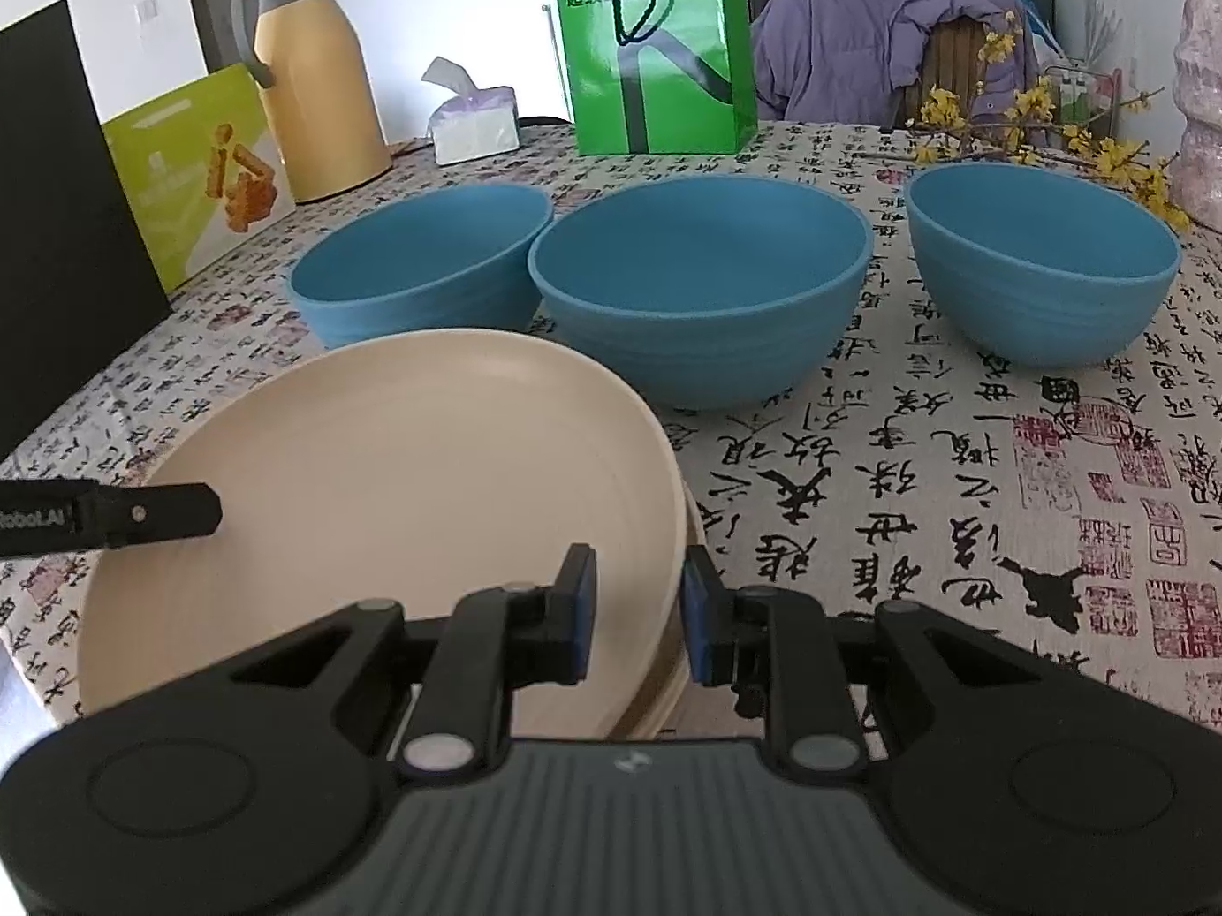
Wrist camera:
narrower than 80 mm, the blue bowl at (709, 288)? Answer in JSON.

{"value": false}

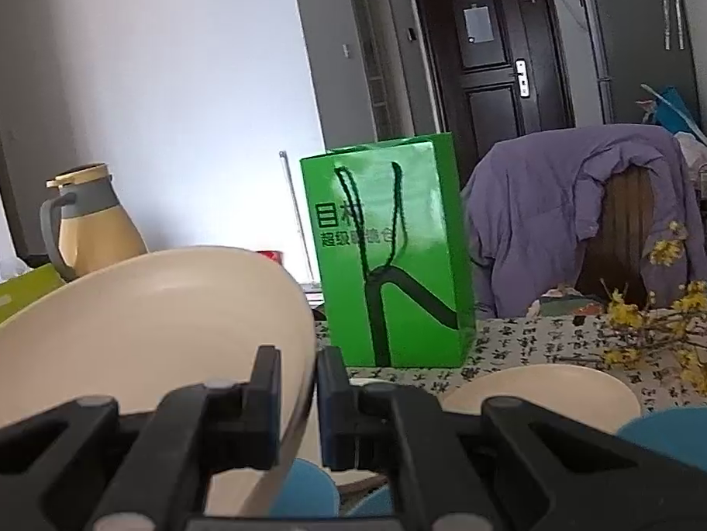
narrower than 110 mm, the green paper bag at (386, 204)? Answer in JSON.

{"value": false}

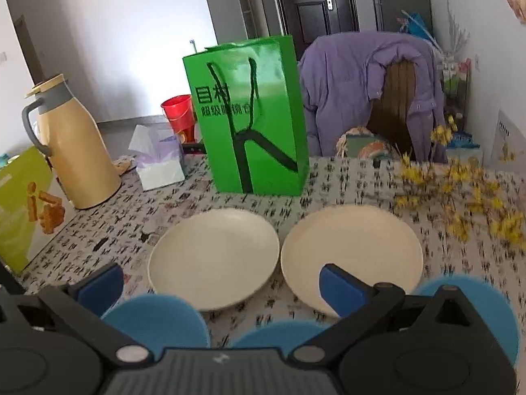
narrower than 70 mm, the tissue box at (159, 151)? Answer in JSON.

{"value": false}

